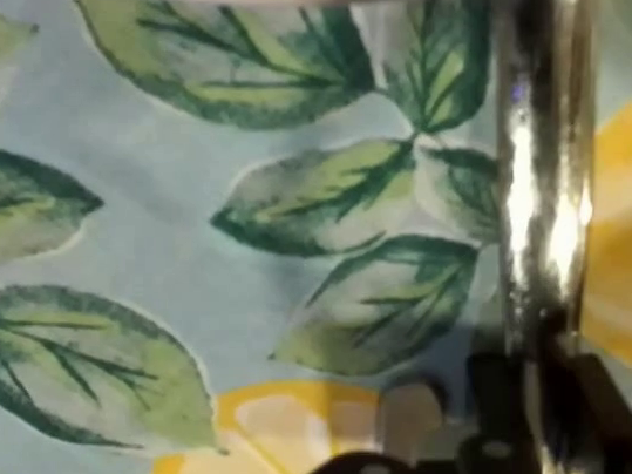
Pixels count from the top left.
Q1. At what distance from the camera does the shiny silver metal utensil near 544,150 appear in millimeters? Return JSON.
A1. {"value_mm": 148}

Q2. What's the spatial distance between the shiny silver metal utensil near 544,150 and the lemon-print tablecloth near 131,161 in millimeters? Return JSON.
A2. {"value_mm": 72}

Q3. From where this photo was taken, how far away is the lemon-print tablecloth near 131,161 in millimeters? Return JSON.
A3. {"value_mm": 154}

